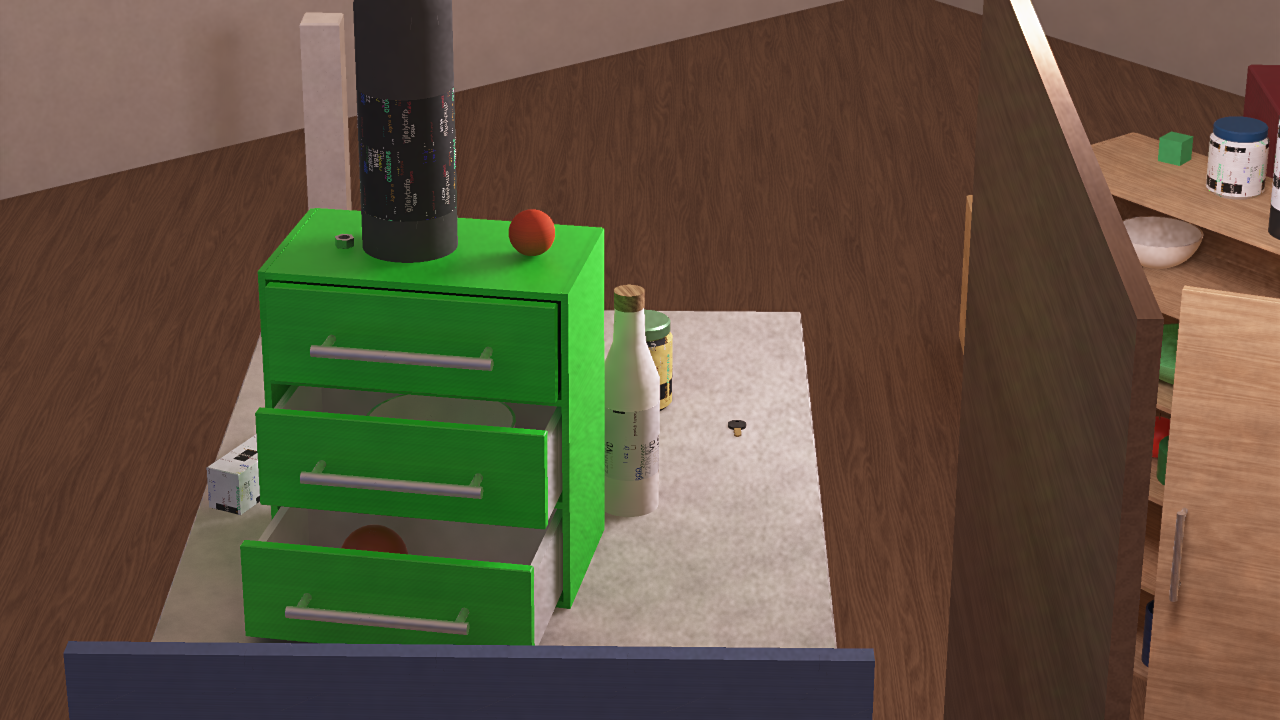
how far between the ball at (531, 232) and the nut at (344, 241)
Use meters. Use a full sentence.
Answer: The ball at (531, 232) and the nut at (344, 241) are 0.18 meters apart.
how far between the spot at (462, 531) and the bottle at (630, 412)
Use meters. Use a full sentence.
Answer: The spot at (462, 531) and the bottle at (630, 412) are 0.21 meters apart.
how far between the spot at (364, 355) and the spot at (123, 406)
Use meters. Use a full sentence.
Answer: The spot at (364, 355) and the spot at (123, 406) are 2.51 meters apart.
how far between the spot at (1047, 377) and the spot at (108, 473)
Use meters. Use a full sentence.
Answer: The spot at (1047, 377) and the spot at (108, 473) are 2.44 meters apart.
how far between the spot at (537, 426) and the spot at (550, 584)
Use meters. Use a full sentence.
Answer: The spot at (537, 426) and the spot at (550, 584) are 0.17 meters apart.
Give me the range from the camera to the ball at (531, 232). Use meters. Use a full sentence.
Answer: Along the camera's viewing axis, the ball at (531, 232) is 2.49 meters out.
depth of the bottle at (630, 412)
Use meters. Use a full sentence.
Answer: The bottle at (630, 412) sits 2.68 meters from the camera.
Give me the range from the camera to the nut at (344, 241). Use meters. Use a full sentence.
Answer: The depth at the nut at (344, 241) is 2.53 meters.
